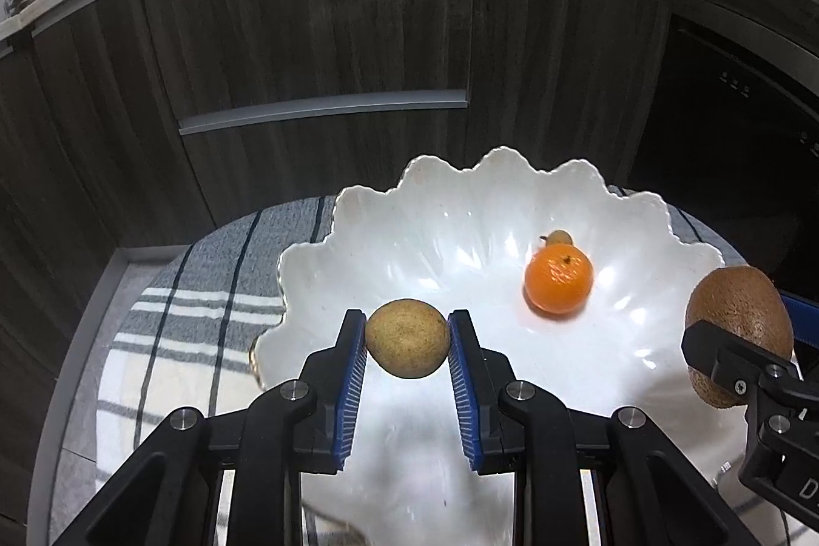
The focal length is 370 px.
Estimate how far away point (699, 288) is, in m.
0.121
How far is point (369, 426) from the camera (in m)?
0.182
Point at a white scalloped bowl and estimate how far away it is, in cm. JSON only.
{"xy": [452, 239], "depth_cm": 26.8}
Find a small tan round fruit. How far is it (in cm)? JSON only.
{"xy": [409, 340], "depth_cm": 10.5}
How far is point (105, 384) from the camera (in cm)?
19.4
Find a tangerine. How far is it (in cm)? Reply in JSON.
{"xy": [557, 272], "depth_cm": 22.2}
